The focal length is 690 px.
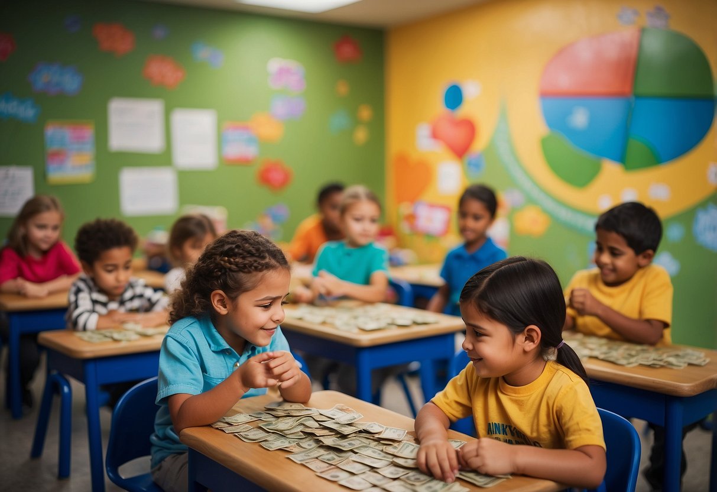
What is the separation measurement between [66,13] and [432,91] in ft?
9.18

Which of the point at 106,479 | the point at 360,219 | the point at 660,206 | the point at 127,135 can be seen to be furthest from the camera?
the point at 127,135

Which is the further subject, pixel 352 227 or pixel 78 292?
pixel 352 227

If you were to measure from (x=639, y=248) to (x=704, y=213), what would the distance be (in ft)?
5.79

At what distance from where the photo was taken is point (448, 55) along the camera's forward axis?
215 inches

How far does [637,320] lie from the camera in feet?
7.82

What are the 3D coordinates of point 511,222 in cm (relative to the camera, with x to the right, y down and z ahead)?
(112, -17, 501)

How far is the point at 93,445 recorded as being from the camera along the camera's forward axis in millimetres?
2398

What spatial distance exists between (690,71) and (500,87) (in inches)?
56.3

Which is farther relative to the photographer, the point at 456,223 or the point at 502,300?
the point at 456,223

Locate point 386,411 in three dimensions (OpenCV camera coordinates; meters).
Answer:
(0.07, 0.39, 1.64)

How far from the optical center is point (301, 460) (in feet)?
4.31

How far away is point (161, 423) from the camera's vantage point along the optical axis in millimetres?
1762

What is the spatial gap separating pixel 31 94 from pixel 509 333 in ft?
14.0

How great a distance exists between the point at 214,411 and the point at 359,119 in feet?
15.7

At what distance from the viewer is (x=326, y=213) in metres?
4.74

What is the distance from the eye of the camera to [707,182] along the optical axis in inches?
154

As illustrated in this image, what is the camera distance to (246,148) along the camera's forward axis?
5.47m

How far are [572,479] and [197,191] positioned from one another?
175 inches

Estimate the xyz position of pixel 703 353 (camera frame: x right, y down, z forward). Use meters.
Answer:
(1.13, 0.35, 2.24)

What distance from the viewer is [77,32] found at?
475 cm

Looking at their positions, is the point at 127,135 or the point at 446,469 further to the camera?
the point at 127,135

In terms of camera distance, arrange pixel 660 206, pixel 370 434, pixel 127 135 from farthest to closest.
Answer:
1. pixel 127 135
2. pixel 660 206
3. pixel 370 434
